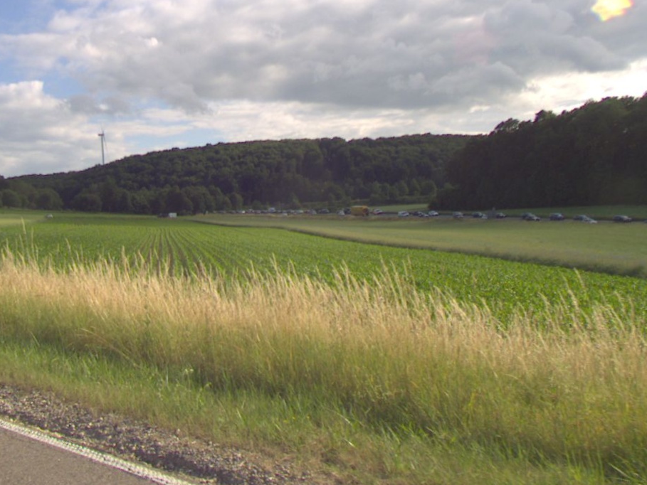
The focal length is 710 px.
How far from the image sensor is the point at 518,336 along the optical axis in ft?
61.6

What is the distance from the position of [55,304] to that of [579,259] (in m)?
46.2

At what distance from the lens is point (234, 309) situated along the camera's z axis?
8933 millimetres

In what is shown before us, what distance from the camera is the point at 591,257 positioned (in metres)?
51.8

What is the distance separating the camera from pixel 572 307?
2662 centimetres

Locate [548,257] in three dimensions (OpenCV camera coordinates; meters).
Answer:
(15.69, 0.89, 55.15)

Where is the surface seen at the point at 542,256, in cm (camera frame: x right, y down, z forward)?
(1531, 88, 5510)

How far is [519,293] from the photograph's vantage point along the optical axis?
99.2 ft

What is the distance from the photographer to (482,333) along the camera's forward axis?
62.9ft

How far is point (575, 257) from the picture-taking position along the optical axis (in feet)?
179

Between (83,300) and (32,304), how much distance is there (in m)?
0.68

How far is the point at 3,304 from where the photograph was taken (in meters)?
8.94

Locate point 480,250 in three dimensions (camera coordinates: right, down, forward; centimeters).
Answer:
(1296, 58, 6464)

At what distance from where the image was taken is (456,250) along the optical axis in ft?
226
